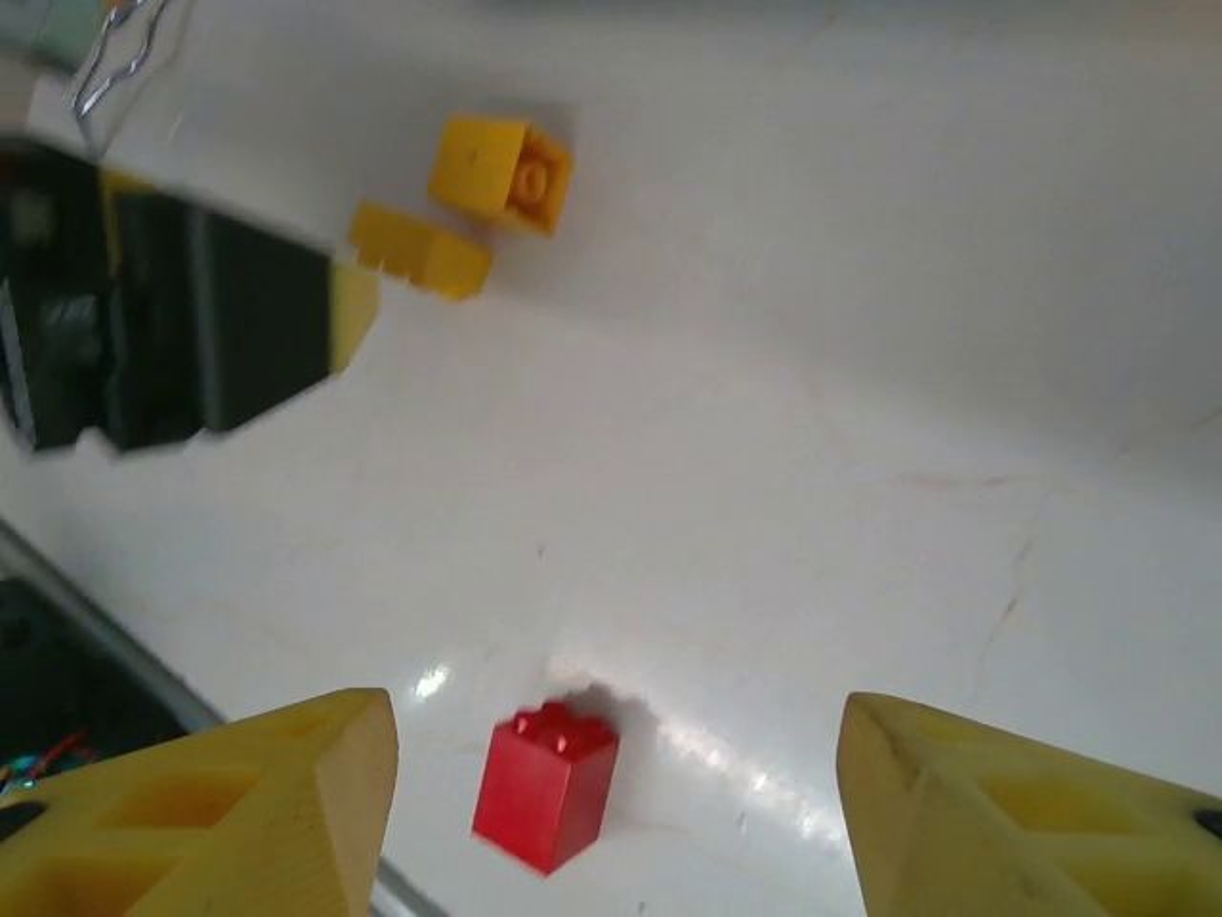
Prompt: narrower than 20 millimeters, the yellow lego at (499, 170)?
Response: No

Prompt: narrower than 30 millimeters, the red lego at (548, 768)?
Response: No

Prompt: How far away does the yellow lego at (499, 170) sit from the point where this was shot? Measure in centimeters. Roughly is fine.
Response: Maybe 26 centimeters.

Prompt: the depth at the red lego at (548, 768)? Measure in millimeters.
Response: Depth: 234 millimeters.

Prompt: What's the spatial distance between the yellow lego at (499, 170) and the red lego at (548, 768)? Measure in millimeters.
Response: It's about 200 millimeters.

